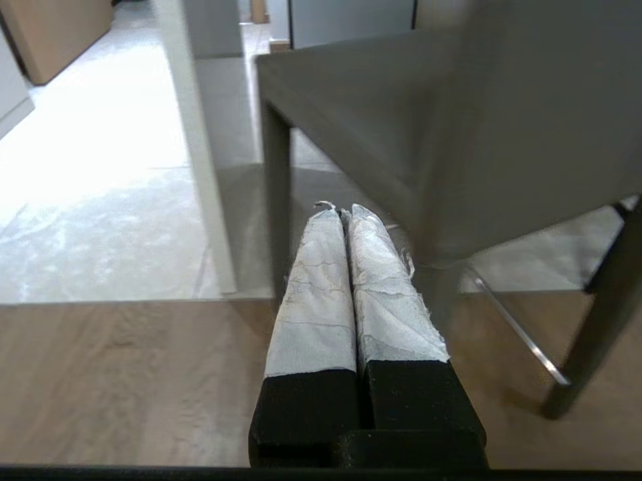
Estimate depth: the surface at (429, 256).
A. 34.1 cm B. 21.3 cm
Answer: A
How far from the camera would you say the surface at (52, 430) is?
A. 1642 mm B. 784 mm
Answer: B
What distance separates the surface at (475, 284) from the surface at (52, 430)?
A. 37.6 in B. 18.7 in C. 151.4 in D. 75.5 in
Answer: A
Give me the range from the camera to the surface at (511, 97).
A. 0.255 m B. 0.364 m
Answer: A
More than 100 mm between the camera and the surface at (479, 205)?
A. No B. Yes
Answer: B
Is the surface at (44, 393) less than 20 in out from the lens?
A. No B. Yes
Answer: A
